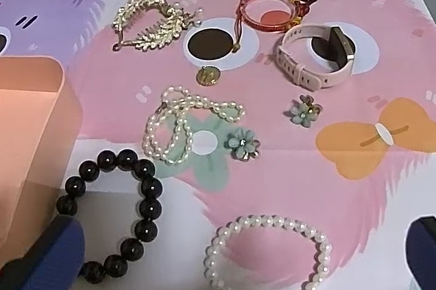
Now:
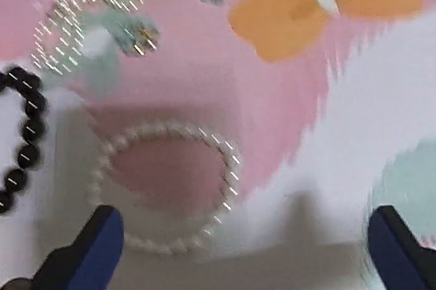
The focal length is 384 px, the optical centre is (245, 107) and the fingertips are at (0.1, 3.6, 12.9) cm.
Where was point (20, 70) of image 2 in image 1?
[133, 154]
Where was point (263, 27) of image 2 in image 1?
[341, 151]
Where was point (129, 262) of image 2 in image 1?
out of view
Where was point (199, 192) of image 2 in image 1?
[298, 269]
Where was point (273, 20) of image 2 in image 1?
[347, 146]
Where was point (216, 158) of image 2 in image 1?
[311, 246]
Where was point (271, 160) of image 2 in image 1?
[348, 250]
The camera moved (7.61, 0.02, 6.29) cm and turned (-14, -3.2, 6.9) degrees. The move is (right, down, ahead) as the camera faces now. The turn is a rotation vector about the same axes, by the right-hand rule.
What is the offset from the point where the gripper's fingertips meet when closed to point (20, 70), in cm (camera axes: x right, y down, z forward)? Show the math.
Same point in image 1: (133, 154)
Lens distortion: too large to triangulate
Depth by eye ~ 21.0 cm
Right of the camera ~ -14.0 cm
Down from the camera ~ -2.3 cm
Offset = (right, down, depth) - fingertips = (-14.0, -2.3, 21.0) - (0.1, 3.6, 12.9) = (-14.1, -5.9, 8.1) cm
If I closed now, would that point be between the fingertips? no
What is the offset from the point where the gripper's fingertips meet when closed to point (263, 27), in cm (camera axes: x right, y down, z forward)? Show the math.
Same point in image 1: (341, 151)
Lens distortion: small
Corrected for the turn = (341, 151) rotated by (14, 3.2, -6.9) degrees = (364, 43)
Parallax in x = 364 - 263 = 101 px
Pixels from centre = 364 - 245 = 119 px
Depth = (focal length * move right - pixels from centre * move ahead) / parallax = (384 * 7.61 - 119 * 6.29) / 101 = (2922.24 - 748.51) / 101 = 2173.73 / 101 = 21.5 cm
Right of the camera = (x - centre x) * depth / focal length = (263 - 245) * 21.5 / 384 = 1.0 cm
Down from the camera = (y - centre y) * depth / focal length = (27 - 107) * 21.5 / 384 = -4.5 cm
Offset = (right, down, depth) - fingertips = (1.0, -4.5, 21.5) - (0.1, 3.6, 12.9) = (0.9, -8.1, 8.6) cm
If I closed now, would that point be between the fingertips? no
